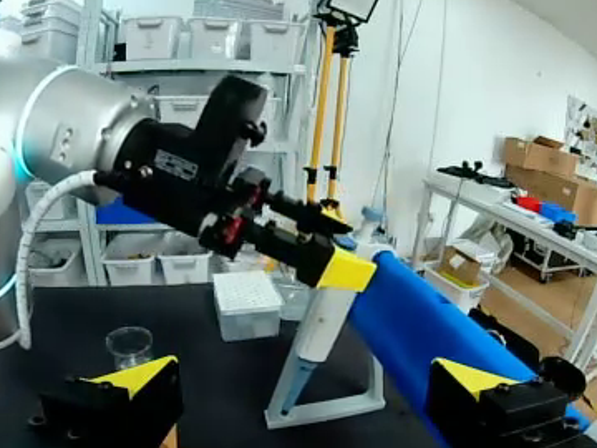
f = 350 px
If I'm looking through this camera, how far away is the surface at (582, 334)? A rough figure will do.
118 cm
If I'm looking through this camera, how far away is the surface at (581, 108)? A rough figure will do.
303 cm
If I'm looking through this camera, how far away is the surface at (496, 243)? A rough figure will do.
256 cm
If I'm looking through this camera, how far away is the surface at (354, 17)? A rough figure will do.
151 cm
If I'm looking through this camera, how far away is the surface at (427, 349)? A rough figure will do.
20 cm
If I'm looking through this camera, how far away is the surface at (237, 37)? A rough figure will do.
162 cm
